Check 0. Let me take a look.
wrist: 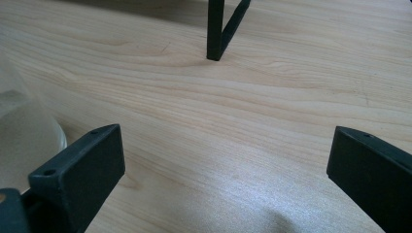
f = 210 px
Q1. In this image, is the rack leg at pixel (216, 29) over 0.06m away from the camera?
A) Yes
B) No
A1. A) Yes

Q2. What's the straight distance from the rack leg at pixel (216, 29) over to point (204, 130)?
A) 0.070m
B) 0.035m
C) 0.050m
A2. A) 0.070m

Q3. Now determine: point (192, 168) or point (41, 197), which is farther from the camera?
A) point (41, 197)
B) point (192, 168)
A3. B) point (192, 168)

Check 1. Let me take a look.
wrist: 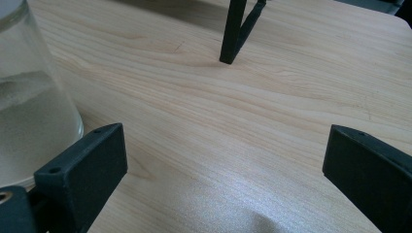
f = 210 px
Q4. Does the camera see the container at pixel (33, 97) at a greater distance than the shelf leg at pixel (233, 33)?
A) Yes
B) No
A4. B) No

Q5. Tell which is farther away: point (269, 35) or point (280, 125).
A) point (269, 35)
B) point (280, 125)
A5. A) point (269, 35)

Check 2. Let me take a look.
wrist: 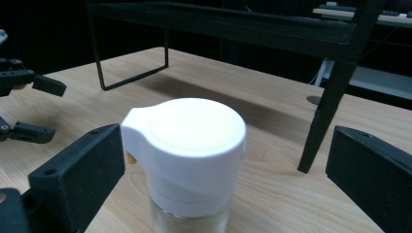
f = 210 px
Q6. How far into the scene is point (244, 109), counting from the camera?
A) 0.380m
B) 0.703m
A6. A) 0.380m

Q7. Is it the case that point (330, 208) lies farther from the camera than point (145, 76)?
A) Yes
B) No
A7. B) No

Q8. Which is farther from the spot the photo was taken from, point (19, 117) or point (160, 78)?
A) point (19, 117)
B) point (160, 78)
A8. B) point (160, 78)

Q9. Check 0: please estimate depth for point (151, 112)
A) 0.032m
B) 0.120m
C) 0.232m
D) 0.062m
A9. B) 0.120m

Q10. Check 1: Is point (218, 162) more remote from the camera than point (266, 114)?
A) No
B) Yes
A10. A) No

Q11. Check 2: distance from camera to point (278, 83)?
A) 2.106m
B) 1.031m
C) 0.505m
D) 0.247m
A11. C) 0.505m

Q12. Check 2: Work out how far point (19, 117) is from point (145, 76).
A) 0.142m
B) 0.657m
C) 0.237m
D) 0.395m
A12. C) 0.237m

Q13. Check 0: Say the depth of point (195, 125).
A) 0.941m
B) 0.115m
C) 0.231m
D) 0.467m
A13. B) 0.115m

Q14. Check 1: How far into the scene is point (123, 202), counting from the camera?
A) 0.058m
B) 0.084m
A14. B) 0.084m

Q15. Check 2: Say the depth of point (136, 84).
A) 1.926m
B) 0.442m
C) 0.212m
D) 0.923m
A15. B) 0.442m

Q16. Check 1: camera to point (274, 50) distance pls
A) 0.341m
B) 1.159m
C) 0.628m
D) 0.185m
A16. D) 0.185m

